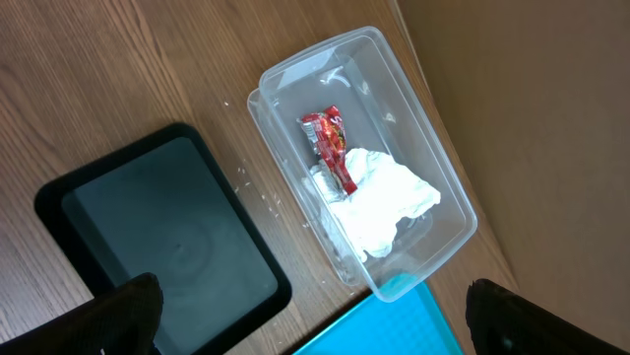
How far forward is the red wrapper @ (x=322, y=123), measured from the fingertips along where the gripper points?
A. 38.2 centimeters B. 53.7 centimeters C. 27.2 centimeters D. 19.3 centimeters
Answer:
A
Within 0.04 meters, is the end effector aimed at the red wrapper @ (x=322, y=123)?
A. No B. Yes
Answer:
A
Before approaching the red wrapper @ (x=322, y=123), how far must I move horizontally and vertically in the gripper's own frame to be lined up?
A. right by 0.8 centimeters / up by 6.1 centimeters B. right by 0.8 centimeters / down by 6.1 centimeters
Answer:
B
